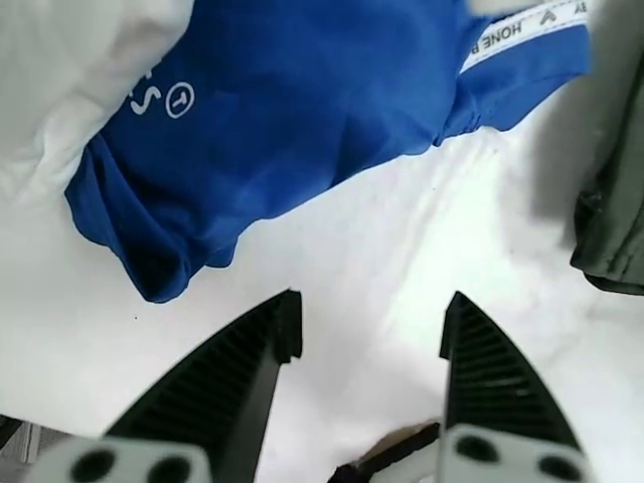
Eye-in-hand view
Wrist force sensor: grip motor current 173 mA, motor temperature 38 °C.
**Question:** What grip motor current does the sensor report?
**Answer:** The sensor reports a grip motor current of 173 mA.

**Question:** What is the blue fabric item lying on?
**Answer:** The blue fabric item is lying on a white surface.

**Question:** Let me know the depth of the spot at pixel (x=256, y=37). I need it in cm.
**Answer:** 14.3 centimetres from the camera.

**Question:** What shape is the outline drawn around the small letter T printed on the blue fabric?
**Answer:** Circle

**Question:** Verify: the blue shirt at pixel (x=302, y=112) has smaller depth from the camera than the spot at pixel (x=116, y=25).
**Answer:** nope

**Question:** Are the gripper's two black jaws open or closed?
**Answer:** The gripper's jaws are open, with a gap between them.

